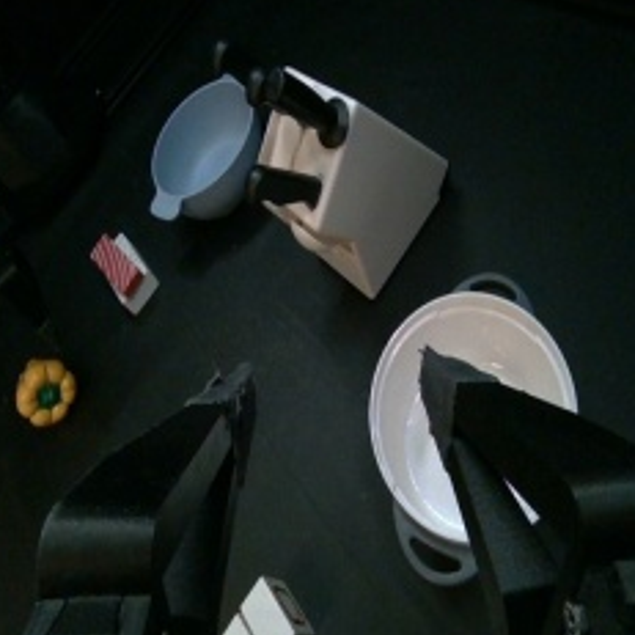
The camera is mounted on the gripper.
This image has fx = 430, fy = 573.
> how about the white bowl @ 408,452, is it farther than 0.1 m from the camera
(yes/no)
Yes
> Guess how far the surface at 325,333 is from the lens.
0.431 m
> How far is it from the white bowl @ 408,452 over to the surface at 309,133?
0.201 m
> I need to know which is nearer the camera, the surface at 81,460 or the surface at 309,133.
The surface at 309,133
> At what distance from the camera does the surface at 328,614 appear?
0.330 m
